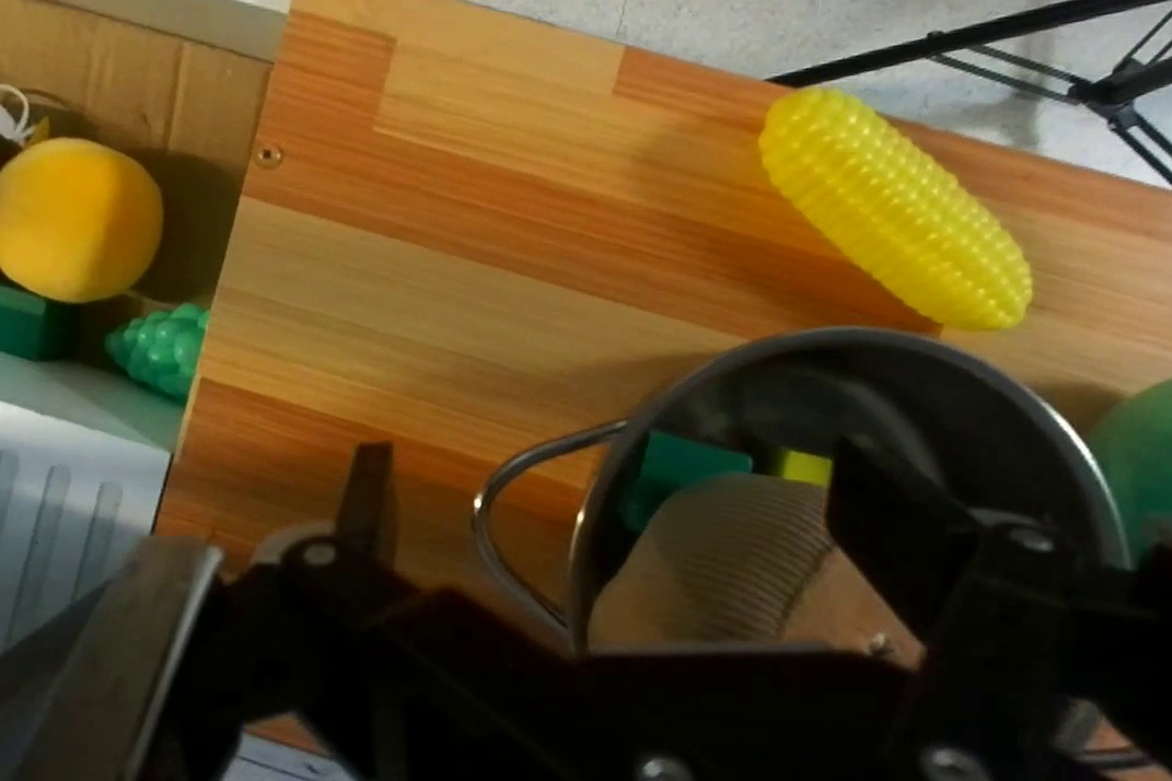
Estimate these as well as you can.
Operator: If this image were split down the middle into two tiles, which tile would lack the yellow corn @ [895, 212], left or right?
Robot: Left
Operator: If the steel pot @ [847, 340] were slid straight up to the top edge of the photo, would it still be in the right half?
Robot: Yes
